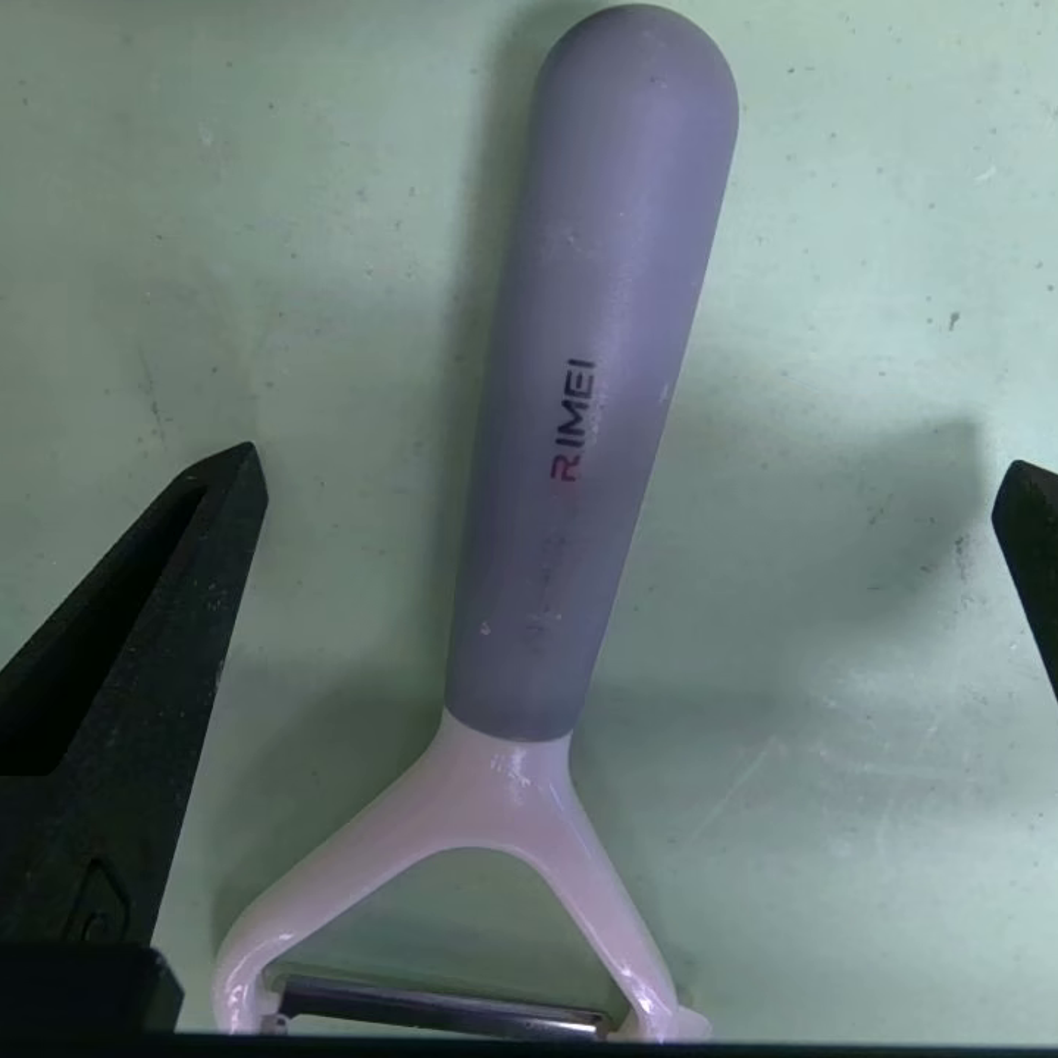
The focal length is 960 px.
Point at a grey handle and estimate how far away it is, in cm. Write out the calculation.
Pixel: (632, 108)
Opposite edges: (491, 357), (672, 389)
Size in pixels = √((672 - 491)² + (389 - 357)²) = 184 px
Actual size ≈ 1.9 cm
Distance = focal length × actual size / size in pixels = 960 × 1.9 / 184 = 9.9 cm
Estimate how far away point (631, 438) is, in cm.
10.0
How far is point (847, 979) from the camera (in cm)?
13.6
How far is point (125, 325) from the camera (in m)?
0.111
